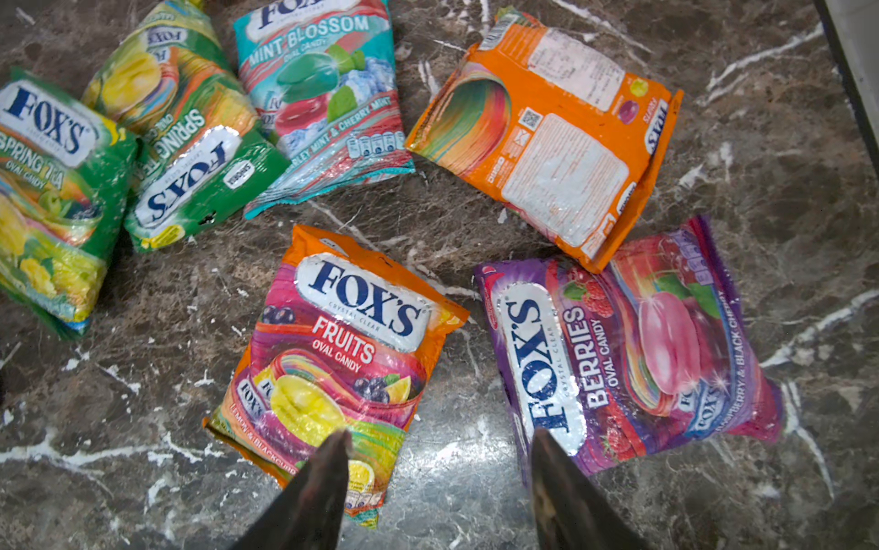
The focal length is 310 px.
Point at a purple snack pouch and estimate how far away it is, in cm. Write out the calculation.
Position in the image: (630, 367)
Endpoints: (503, 379), (743, 327)
Apparent span = sqrt((743 - 503)^2 + (379 - 327)^2) = 246 px
Real span: about 13.8 cm
Depth = focal length * real span / apparent span = 310 * 13.8 / 246 = 17.4 cm
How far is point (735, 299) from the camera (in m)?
0.188
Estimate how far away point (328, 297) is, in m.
0.198
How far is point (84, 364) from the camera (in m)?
0.239
